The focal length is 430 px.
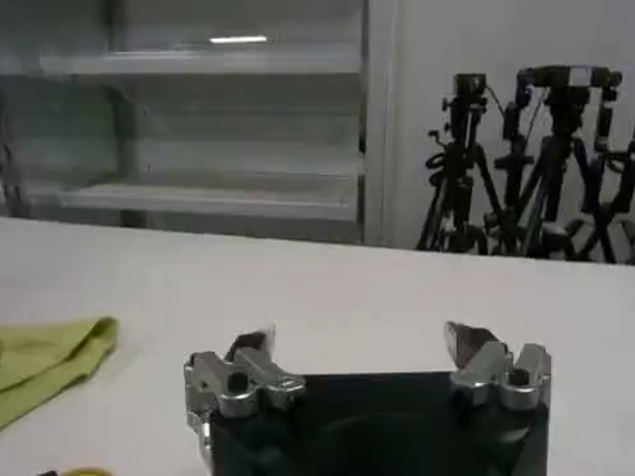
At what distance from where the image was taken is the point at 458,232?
3.550 feet

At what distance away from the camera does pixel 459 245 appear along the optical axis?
3.586ft

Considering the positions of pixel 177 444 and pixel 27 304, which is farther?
pixel 27 304

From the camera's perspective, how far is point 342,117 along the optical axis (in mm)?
1405

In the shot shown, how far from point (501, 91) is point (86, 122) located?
4.508ft

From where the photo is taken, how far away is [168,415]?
31.4 cm

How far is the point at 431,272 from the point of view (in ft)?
1.755

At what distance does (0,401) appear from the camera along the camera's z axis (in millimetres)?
335

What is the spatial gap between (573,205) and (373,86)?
76.2 centimetres

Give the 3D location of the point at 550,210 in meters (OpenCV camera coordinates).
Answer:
(0.655, -0.079, 1.150)

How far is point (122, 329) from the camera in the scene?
1.414 feet

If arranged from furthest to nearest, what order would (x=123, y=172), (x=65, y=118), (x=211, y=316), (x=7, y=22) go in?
(x=123, y=172) > (x=65, y=118) > (x=7, y=22) > (x=211, y=316)

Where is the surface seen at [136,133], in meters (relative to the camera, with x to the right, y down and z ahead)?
(-0.649, -0.375, 1.609)

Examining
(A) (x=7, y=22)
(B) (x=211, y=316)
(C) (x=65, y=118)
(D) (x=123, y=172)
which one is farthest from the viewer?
(D) (x=123, y=172)

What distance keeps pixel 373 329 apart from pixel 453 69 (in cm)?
128.0

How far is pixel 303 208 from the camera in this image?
3.658 ft

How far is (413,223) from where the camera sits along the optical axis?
1.574m

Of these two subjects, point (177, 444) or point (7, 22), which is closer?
point (177, 444)

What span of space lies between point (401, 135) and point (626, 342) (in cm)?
121.6

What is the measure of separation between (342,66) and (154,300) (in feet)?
2.502

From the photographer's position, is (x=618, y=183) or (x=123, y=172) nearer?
(x=618, y=183)

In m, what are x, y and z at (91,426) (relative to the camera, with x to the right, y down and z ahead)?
(-0.157, 0.131, 0.307)

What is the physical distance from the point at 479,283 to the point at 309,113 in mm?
1060
